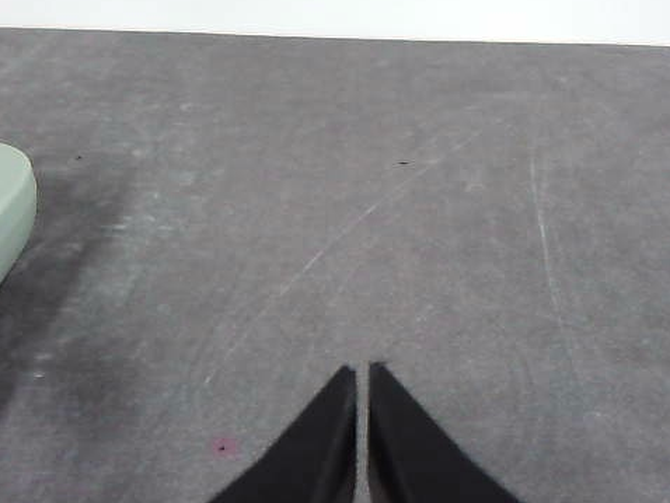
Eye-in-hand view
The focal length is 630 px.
Operator: what depth is point column 568, row 280 at
Robot: About 340mm.
Operator: From where the camera is, is point column 328, row 254 the more distant one compared to point column 255, row 475? (yes/no)
Robot: Yes.
Operator: Give me the direct distance from point column 543, row 468 to point column 328, row 254.
Robot: About 162mm, straight-line.
Operator: What is the depth value of point column 543, row 468?
Robot: About 245mm from the camera.
Operator: Is point column 360, row 138 or is point column 196, row 419 the farther one from the camera?
Robot: Point column 360, row 138 is farther.
